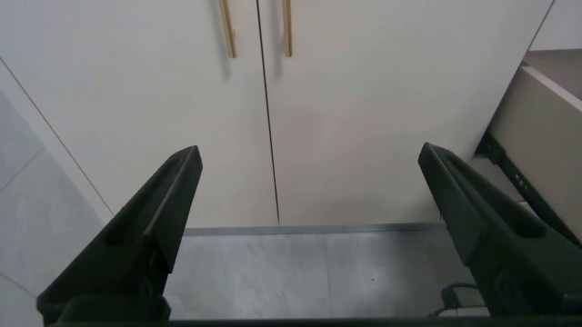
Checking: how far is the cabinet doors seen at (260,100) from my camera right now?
48cm
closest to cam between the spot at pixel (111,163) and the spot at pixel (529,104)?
the spot at pixel (529,104)
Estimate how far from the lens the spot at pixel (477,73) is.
45cm
